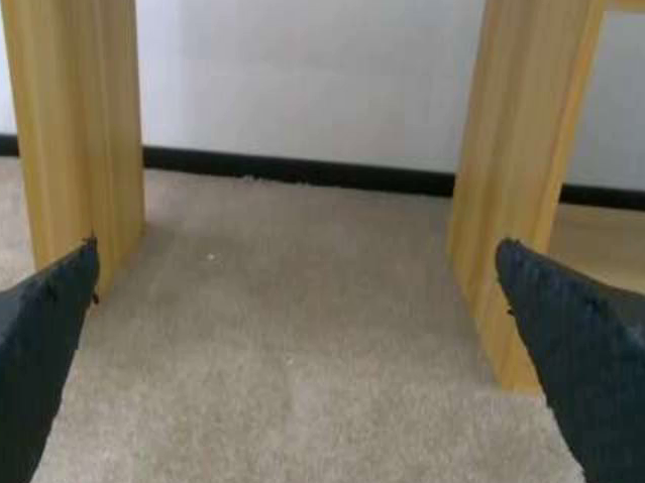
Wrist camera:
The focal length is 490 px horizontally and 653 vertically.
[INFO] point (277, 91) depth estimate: 117.4 cm
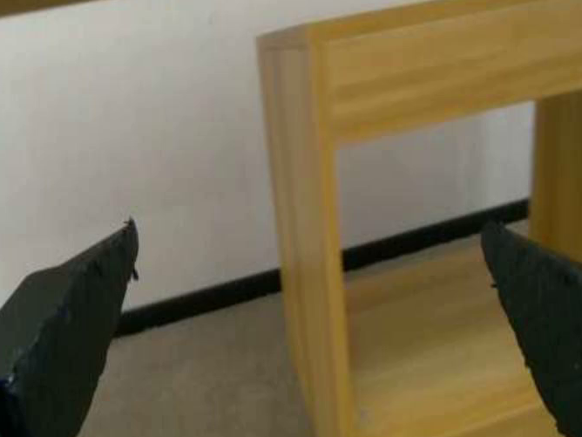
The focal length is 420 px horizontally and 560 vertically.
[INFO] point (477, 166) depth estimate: 108.8 cm
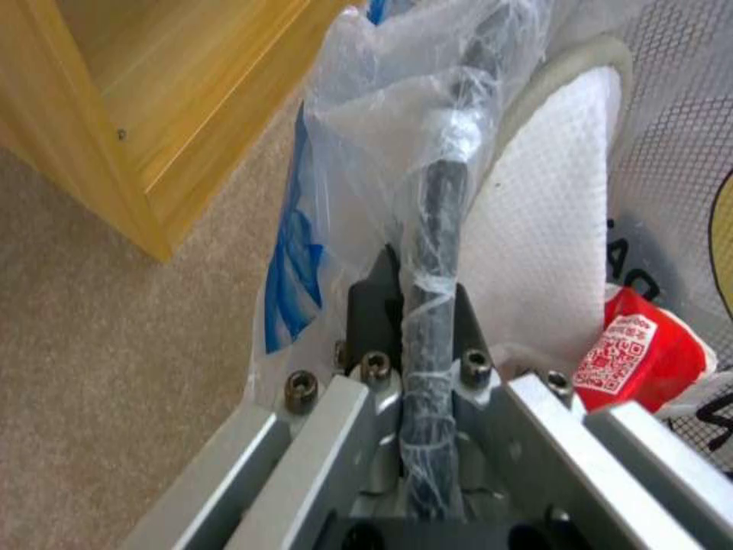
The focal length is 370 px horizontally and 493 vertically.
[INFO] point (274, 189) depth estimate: 49.3 cm
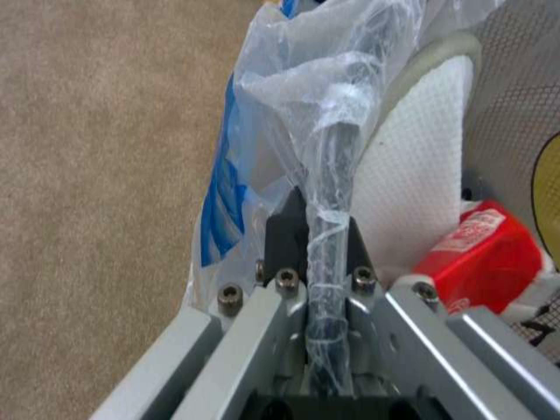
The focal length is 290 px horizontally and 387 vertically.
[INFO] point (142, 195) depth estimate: 44.3 cm
